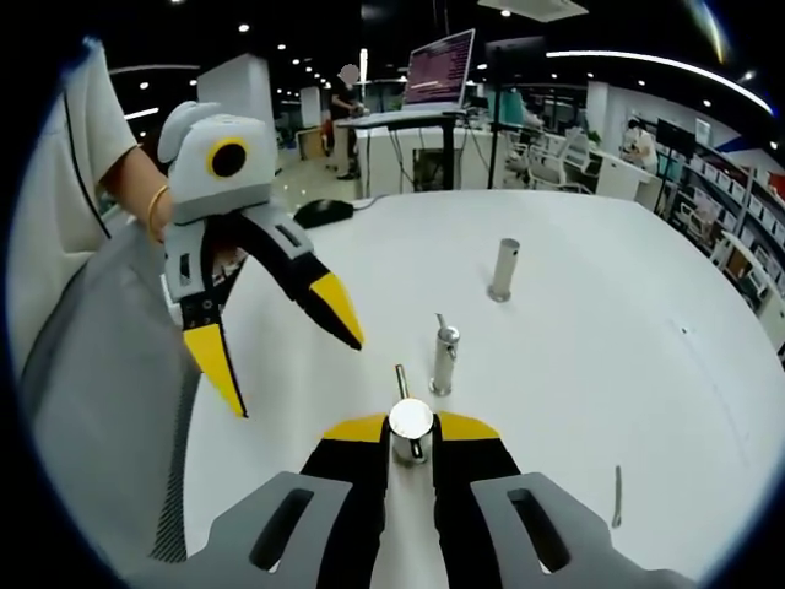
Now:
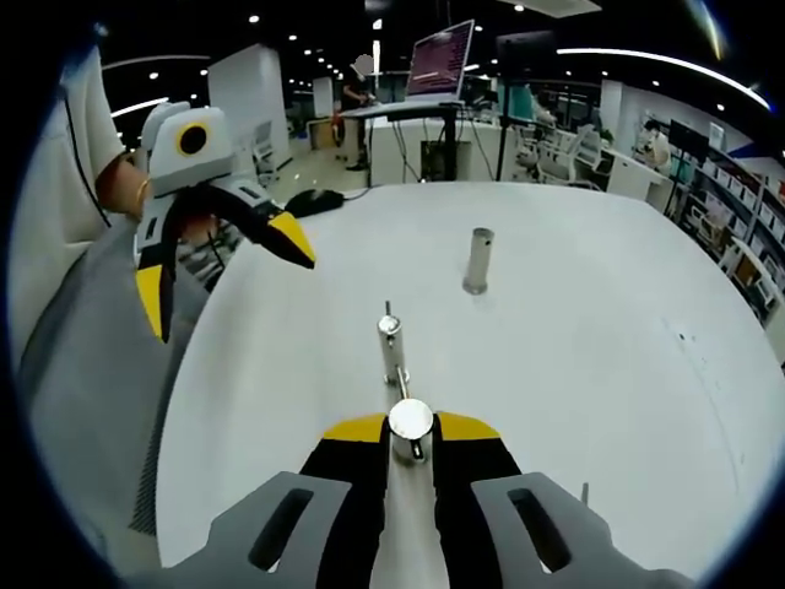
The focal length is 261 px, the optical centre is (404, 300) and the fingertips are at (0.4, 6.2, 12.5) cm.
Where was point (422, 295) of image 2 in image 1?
[449, 302]
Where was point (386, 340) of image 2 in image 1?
[445, 350]
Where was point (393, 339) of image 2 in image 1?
[452, 349]
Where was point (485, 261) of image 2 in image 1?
[510, 270]
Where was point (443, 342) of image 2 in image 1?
[478, 350]
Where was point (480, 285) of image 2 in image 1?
[504, 293]
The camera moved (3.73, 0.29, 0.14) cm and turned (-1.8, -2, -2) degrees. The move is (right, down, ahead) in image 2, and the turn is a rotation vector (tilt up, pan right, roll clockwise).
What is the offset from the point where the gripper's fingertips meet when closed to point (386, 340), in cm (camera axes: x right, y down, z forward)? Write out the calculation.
Match in image 1: (445, 350)
Lens distortion: small
Without the rotation = (445, 350) rotated by (1.8, 2, 2) degrees = (452, 343)
Shift in x = 452 - 386 = 66 px
Pixels from centre = 452 - 404 = 48 px
Depth = (focal length * move right - pixels from centre * move ahead) / shift = (261 * 3.73 - 48 * 0.14) / 66 = (973.53 - 6.72) / 66 = 966.81 / 66 = 14.6 cm
Right of the camera = (x - centre x) * depth / focal length = (386 - 404) * 14.6 / 261 = -1.0 cm
Down from the camera = (y - centre y) * depth / focal length = (340 - 300) * 14.6 / 261 = 2.2 cm
From the fingertips = (right, down, depth) - fingertips = (-1.0, 2.2, 14.6) - (0.4, 6.2, 12.5) = (-1.4, -4.0, 2.1) cm
Between the fingers? no
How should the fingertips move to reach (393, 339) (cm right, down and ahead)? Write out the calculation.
Match in image 1: (452, 349)
Lens distortion: small
Without the rotation = (452, 349) rotated by (1.8, 2, 2) degrees = (460, 343)
Shift in x = 460 - 393 = 67 px
Pixels from centre = 460 - 404 = 56 px
Depth = (focal length * move right - pixels from centre * move ahead) / shift = (261 * 3.73 - 56 * 0.14) / 67 = (973.53 - 7.84) / 67 = 965.69 / 67 = 14.4 cm
Right of the camera = (x - centre x) * depth / focal length = (393 - 404) * 14.4 / 261 = -0.6 cm
Down from the camera = (y - centre y) * depth / focal length = (339 - 300) * 14.4 / 261 = 2.2 cm
From the fingertips = (right, down, depth) - fingertips = (-0.6, 2.2, 14.4) - (0.4, 6.2, 12.5) = (-1.0, -4.0, 1.9) cm
Between the fingers? no
